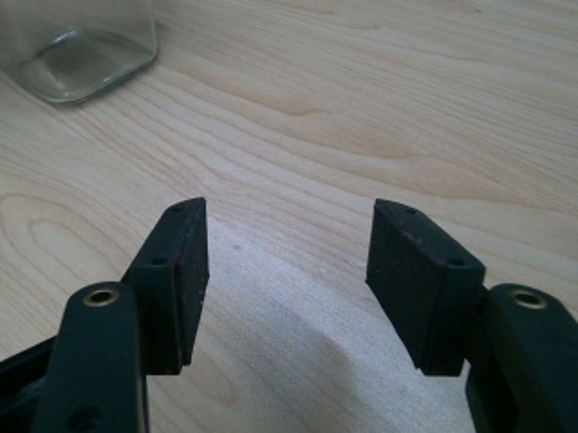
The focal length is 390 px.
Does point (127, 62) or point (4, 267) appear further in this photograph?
point (127, 62)

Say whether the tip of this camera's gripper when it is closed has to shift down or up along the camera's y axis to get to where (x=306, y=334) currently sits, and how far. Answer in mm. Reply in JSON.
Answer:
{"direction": "down", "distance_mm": 31}

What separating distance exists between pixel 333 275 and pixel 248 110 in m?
0.098

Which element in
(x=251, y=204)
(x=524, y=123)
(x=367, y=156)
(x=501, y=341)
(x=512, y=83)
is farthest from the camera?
(x=512, y=83)

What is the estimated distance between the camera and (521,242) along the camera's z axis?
0.155 meters

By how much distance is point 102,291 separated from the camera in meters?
0.068

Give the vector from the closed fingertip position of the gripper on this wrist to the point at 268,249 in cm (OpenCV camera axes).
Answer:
(-0.8, 0.6, 3.2)

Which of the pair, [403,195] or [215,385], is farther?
[403,195]

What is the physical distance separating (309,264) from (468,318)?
72 mm

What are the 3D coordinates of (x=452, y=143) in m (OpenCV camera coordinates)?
(0.075, -0.034, 0.188)

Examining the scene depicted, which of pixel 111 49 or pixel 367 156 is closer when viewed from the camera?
pixel 367 156

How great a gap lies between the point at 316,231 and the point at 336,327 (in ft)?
0.125

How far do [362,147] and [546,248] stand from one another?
82 millimetres

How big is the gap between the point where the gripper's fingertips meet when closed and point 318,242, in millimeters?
37

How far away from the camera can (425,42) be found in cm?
24.5

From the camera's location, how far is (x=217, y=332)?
12.4cm

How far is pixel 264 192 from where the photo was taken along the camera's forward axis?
0.532ft

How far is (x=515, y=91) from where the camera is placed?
217 mm

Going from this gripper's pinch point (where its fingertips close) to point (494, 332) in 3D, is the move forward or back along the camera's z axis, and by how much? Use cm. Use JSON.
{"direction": "back", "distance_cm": 4.6}

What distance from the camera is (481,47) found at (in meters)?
0.244

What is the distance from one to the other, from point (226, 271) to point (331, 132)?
88 mm

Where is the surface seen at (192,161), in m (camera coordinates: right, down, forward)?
(-0.043, -0.024, 0.170)

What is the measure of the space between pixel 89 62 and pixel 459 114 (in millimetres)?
195

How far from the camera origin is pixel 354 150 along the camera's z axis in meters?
0.181

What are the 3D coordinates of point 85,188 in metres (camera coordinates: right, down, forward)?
(-0.085, -0.012, 0.157)

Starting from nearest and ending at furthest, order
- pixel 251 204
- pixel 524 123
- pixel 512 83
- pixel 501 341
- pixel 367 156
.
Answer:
pixel 501 341, pixel 251 204, pixel 367 156, pixel 524 123, pixel 512 83

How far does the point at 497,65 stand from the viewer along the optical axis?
0.762 ft
